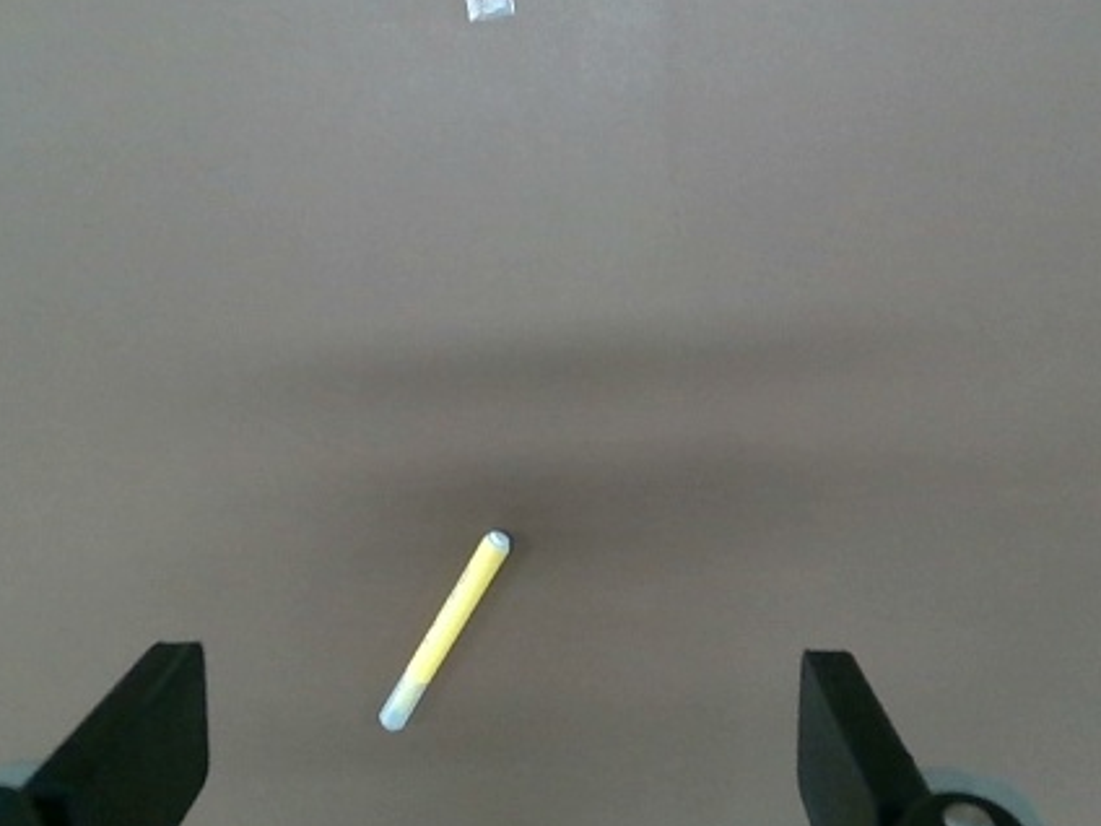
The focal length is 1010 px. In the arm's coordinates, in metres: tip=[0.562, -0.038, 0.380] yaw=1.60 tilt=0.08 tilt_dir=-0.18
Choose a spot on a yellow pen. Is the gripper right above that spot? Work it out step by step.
Yellow pen: at (445, 629)
Where the gripper would land: (562, 284)
Error right in the image ≈ -0.069 m
Error up in the image ≈ -0.192 m
Image right, in the arm's axes = (cos(yaw), sin(yaw)) = (cos(1.60), sin(1.60)) = (-0.029, 1.000)
Image up, in the arm's axes = (-sin(yaw), cos(yaw)) = (-1.000, -0.029)
Move = error right × image right + error up × image up = -0.069 × (-0.029, 1.000) + (-0.192) × (-1.000, -0.029) = (0.194, -0.063) m
Goal = tip + move = (0.562, -0.038) + (0.194, -0.063) = (0.756, -0.101) m
Distance to move = √(0.194² + (-0.063)²) = 0.204 m
Lined up (within 0.02 m)? 0.204 ≥ 0.02, so no
